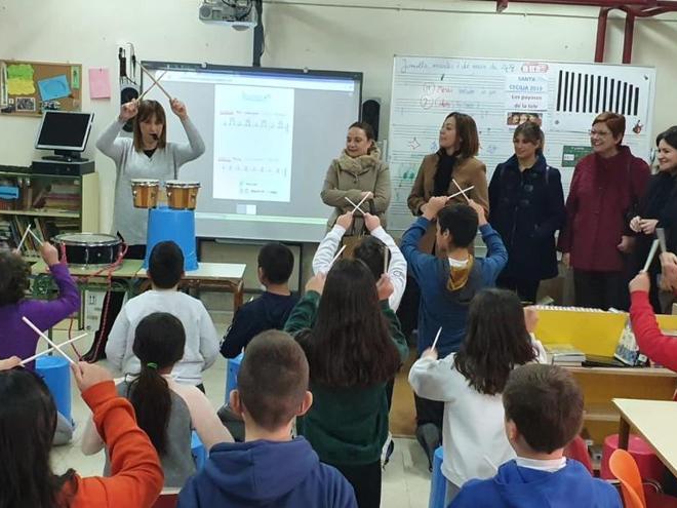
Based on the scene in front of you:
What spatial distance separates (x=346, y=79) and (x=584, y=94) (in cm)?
165

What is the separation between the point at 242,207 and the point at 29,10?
6.94 ft

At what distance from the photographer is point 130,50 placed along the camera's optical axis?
5.95 m

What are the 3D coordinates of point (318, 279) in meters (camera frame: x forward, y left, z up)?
(2.78, 0.07, -0.09)

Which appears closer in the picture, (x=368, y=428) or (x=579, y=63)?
(x=368, y=428)

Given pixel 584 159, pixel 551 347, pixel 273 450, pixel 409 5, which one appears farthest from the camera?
pixel 409 5

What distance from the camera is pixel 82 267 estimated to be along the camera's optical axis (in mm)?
4126

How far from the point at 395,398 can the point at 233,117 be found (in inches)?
98.5

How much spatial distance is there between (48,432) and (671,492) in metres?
1.97

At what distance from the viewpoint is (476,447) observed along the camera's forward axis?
2304 mm

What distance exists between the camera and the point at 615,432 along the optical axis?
3626 mm

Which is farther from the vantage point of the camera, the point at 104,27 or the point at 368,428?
the point at 104,27

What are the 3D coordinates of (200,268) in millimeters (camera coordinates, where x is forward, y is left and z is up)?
(4334, 731, -76)

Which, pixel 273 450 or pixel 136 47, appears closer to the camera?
pixel 273 450

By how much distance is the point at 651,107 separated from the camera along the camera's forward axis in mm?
5630

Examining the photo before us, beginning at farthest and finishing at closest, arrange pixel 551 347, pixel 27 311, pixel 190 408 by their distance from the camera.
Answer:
pixel 551 347, pixel 27 311, pixel 190 408

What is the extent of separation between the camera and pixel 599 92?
562 cm

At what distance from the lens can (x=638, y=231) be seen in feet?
14.6

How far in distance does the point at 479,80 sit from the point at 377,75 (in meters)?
0.78

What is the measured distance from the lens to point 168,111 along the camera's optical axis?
19.3 feet

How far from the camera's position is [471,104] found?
223 inches

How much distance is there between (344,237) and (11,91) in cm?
295

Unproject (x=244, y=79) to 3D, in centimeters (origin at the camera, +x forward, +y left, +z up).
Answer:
(583, 67, 124)
